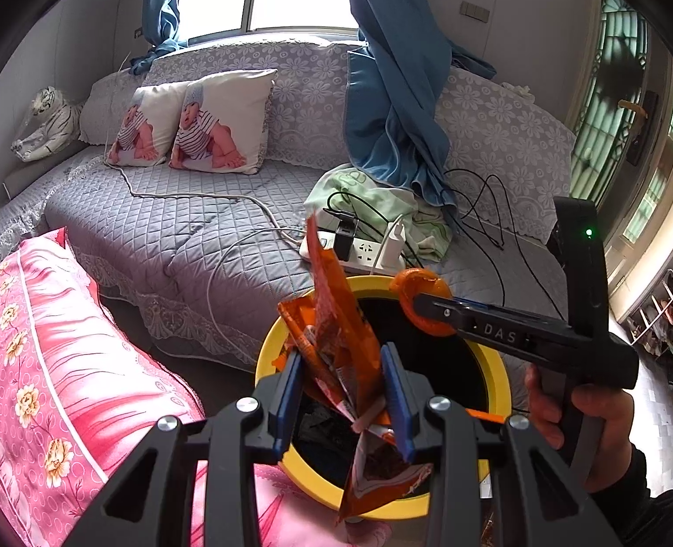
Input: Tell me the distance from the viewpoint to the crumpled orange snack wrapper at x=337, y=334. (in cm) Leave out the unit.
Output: 10.2
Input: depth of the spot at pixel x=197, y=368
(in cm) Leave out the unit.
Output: 58.0
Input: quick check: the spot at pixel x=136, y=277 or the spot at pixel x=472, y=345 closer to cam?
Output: spot at pixel x=472, y=345
